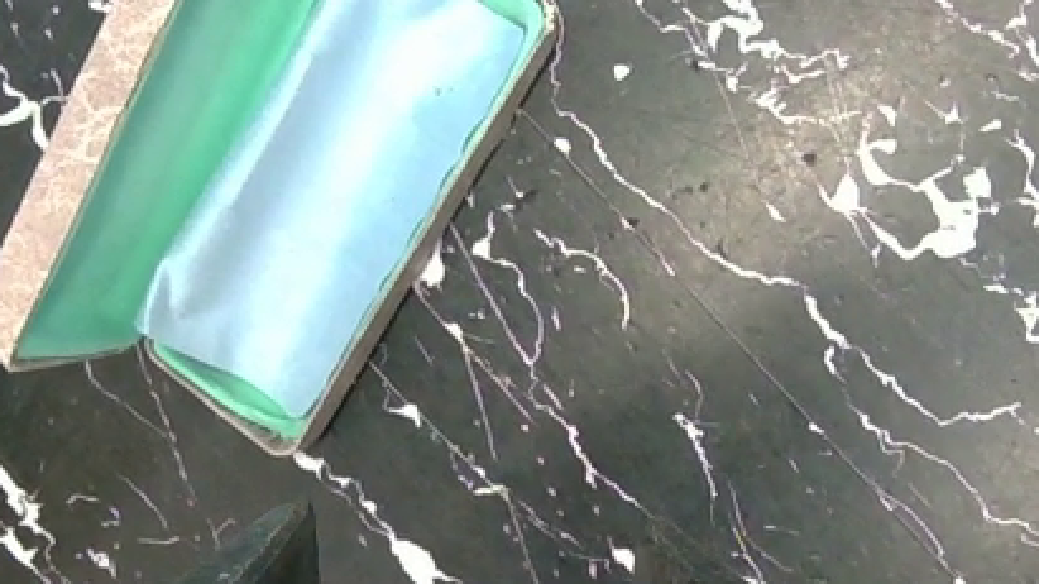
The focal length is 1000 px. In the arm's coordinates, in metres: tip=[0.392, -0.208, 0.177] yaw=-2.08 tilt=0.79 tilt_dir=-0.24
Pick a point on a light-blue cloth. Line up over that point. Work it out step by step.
Light-blue cloth: pixel (276, 271)
Where the gripper would land: (607, 411)
Error right in the picture ≈ -0.104 m
Error up in the picture ≈ 0.042 m
Picture right, in the arm's axes = (cos(yaw), sin(yaw)) = (cos(-2.08), sin(-2.08)) = (-0.487, -0.873)
Picture up, in the arm's axes = (-sin(yaw), cos(yaw)) = (0.873, -0.487)
Move = error right · picture right + error up · picture up = -0.104 · (-0.487, -0.873) + 0.042 · (0.873, -0.487) = (0.087, 0.070) m
Target = tip + move = (0.392, -0.208) + (0.087, 0.070) = (0.479, -0.138) m
Distance to move = √(0.087² + 0.070²) = 0.112 m
Already lined up (within 0.02 m)? 0.112 ≥ 0.02, so no
